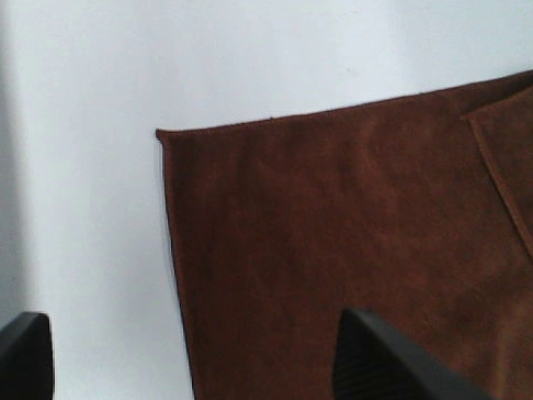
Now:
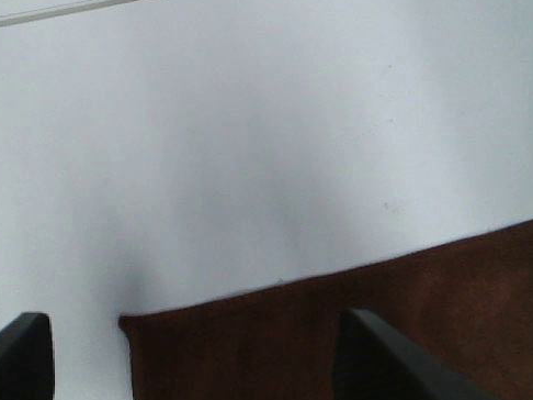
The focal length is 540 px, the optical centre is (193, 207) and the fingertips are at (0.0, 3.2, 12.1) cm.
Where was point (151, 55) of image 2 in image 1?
out of view
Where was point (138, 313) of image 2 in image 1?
[169, 129]
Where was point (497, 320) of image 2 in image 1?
[420, 150]
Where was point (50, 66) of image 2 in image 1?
out of view
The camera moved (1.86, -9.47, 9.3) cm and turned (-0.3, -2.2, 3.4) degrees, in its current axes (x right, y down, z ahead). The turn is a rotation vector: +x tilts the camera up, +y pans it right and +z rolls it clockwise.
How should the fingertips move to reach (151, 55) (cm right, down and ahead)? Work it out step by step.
Match in image 1: out of view, so can't triangulate
Depth ≈ 26.0 cm
Right of the camera = (x - centre x) * depth / focal length = (151 - 193) * 26.0 / 540 = -2.0 cm
Down from the camera = (y - centre y) * depth / focal length = (55 - 207) * 26.0 / 540 = -7.3 cm
From the fingertips = (right, down, depth) - fingertips = (-2.0, -7.3, 26.0) - (0.0, 3.2, 12.1) = (-2.0, -10.5, 13.9) cm
Would the fingertips close on that exact spot? no
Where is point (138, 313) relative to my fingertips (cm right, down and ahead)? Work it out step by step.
Match in image 1: (169, 129)
Lens distortion: small
With the camera's turn undone = (169, 129) rotated by (0.3, 2.2, -3.4) degrees = (185, 127)
Parallax in y = 127 - 313 = -186 px
Pixels from centre = 127 - 207 = -80 px
Depth = (focal length * move down - pixels from centre * move ahead) / parallax = (540 * (-9.47) - (-80) * 9.3) / (-186) = (-5113.8 - (-744)) / (-186) = -4369.8 / (-186) = 23.5 cm
Right of the camera = (x - centre x) * depth / focal length = (138 - 193) * 23.5 / 540 = -2.4 cm
Down from the camera = (y - centre y) * depth / focal length = (313 - 207) * 23.5 / 540 = 4.6 cm
From the fingertips = (right, down, depth) - fingertips = (-2.4, 4.6, 23.5) - (0.0, 3.2, 12.1) = (-2.4, 1.4, 11.4) cm
Would the fingertips close on that exact spot? no
